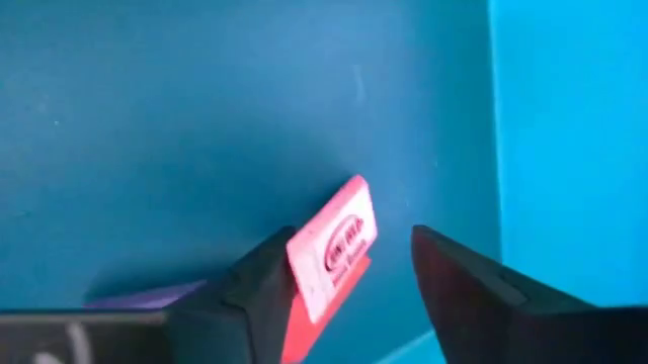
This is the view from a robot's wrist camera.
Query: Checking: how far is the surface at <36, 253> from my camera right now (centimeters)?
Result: around 8.9 cm
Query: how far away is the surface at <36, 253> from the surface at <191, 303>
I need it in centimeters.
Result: around 6.3 cm
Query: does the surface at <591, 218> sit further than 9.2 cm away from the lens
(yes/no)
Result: yes
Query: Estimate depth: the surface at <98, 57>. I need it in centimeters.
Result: around 8.4 cm
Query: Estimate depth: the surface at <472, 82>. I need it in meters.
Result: around 0.136 m
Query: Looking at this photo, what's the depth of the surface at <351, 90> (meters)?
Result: around 0.115 m
